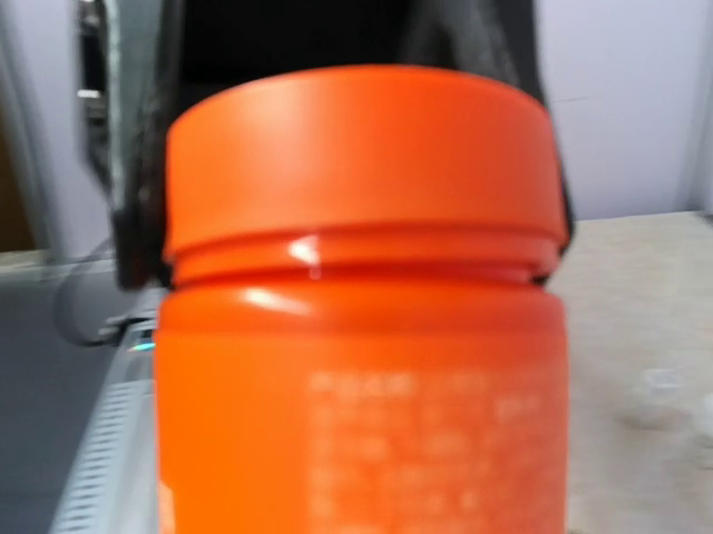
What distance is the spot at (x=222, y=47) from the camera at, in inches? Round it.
5
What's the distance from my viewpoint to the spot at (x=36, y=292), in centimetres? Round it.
75
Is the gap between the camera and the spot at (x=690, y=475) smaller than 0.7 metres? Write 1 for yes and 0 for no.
1
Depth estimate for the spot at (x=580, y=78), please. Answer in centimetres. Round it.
78
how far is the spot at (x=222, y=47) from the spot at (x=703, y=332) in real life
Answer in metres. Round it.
0.63
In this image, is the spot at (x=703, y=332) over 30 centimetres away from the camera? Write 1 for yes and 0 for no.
1
